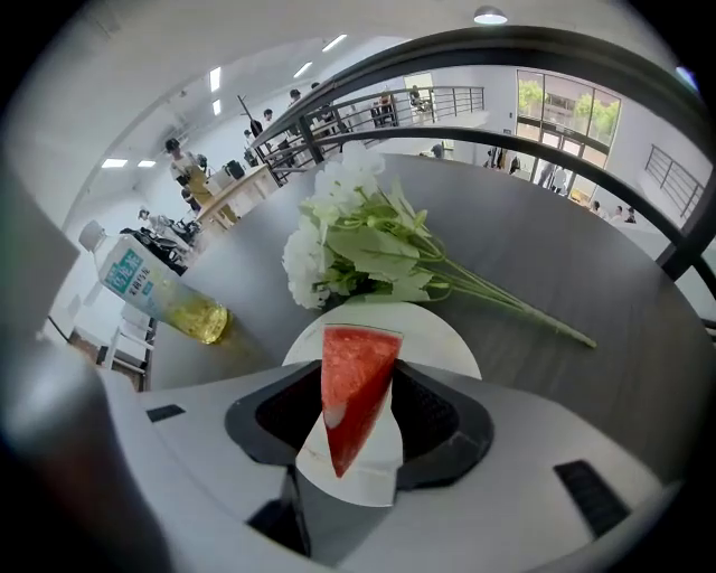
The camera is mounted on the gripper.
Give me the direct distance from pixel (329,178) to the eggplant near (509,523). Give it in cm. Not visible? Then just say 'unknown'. unknown
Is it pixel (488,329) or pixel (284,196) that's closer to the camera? pixel (488,329)
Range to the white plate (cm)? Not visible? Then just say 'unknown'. 9.4 cm
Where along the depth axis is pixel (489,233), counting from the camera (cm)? 14.5 cm
